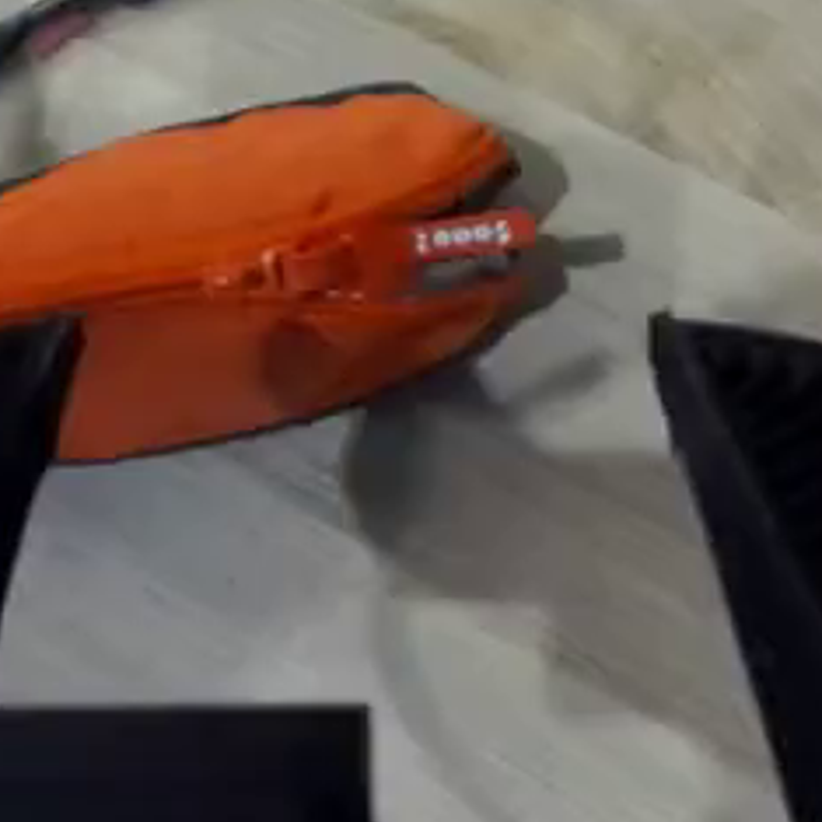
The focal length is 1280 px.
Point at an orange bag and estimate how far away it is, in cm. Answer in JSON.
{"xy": [274, 250], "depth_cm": 28.0}
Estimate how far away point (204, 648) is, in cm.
37.4
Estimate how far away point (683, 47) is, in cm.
35.3
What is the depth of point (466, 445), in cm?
36.0
